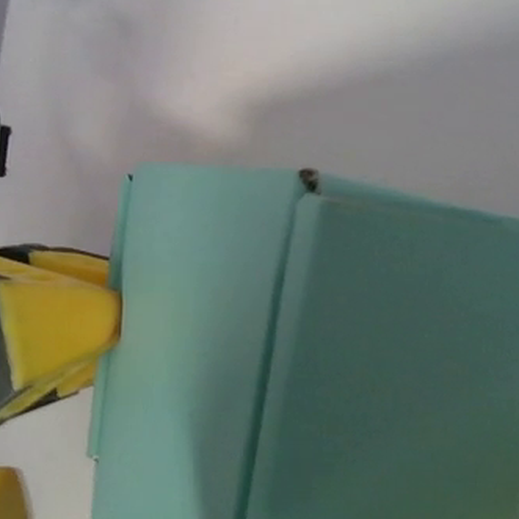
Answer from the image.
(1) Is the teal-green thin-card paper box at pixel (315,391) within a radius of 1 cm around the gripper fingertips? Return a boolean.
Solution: false
